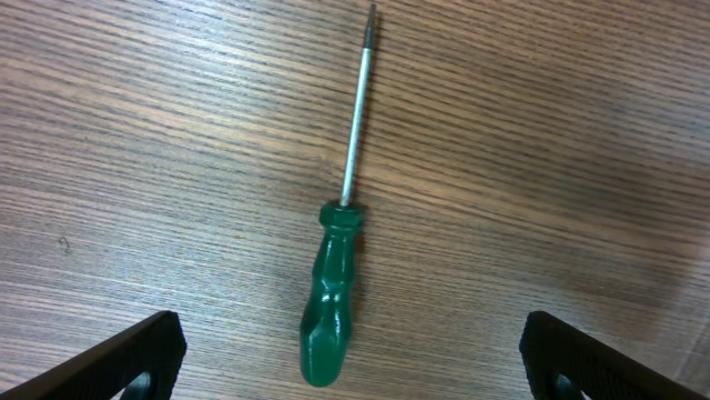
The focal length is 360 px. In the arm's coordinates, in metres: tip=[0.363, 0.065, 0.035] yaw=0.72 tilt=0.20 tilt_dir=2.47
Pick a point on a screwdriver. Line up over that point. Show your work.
Screwdriver: pixel (326, 322)
Spot straight below the gripper: (356, 270)
Gap right in the image: about -0.011 m
Gap up in the image: about -0.018 m
Image right, in the arm's axes = (cos(yaw), sin(yaw)) = (cos(0.72), sin(0.72)) = (0.752, 0.659)
Image up, in the arm's axes = (-sin(yaw), cos(yaw)) = (-0.659, 0.752)
Move = gap right * image right + gap up * image up = -0.011 * (0.752, 0.659) + (-0.018) * (-0.659, 0.752) = (0.004, -0.021) m
Target = tip + move = (0.363, 0.065) + (0.004, -0.021) = (0.367, 0.044) m
Distance to move = sqrt(0.004^2 + (-0.021)^2) = 0.021 m
Lined up before the move (within 0.02 m)? 0.021 >= 0.02, so no
